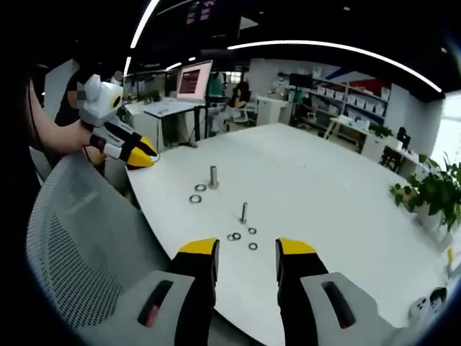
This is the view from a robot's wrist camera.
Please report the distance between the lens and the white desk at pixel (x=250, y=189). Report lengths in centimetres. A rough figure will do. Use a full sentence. Judging by eye, the white desk at pixel (x=250, y=189) is 46 centimetres from the camera.
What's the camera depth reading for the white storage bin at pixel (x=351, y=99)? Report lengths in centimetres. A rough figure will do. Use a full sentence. The depth at the white storage bin at pixel (x=351, y=99) is 357 centimetres.
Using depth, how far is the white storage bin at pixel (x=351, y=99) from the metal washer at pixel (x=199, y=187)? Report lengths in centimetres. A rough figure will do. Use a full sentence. The actual distance between the white storage bin at pixel (x=351, y=99) and the metal washer at pixel (x=199, y=187) is close to 541 centimetres.
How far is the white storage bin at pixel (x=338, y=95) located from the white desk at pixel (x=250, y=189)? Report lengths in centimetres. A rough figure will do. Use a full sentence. A string stretched from the white storage bin at pixel (x=338, y=95) to the white desk at pixel (x=250, y=189) would measure 537 centimetres.
